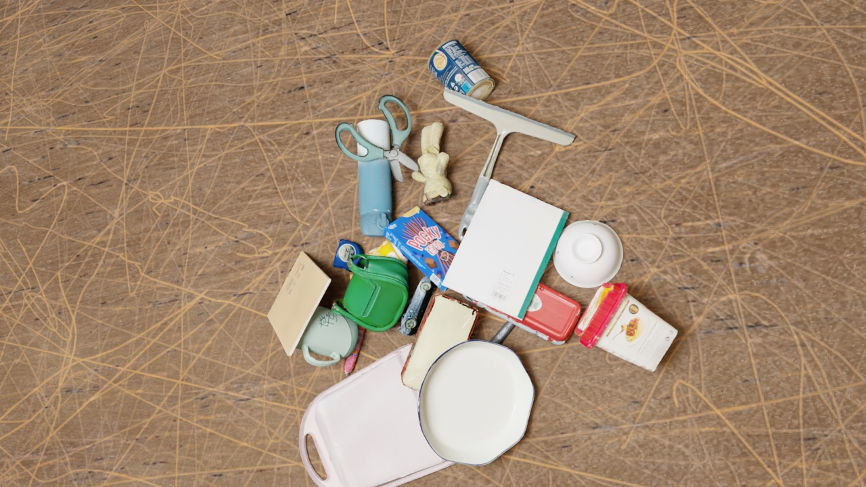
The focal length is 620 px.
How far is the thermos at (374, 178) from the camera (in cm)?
116.5
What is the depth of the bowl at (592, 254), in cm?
104.1
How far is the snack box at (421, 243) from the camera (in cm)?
111.2
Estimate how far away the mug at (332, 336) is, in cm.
111.0
